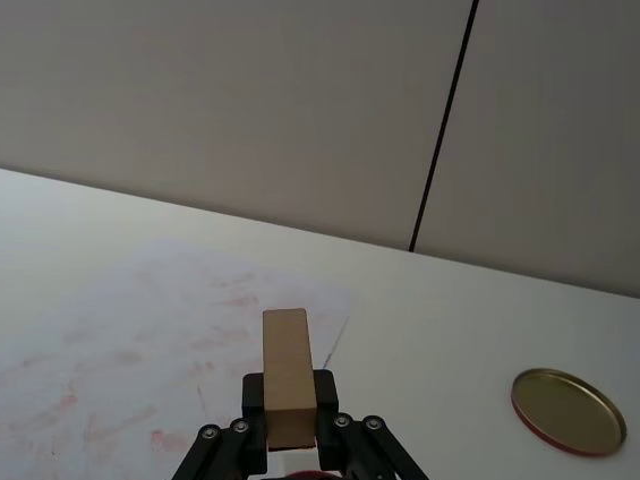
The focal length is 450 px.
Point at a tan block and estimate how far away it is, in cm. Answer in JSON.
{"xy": [287, 376], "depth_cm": 16.3}
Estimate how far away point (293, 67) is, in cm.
38.3
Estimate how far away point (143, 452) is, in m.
0.252
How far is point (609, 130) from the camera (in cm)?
34.1
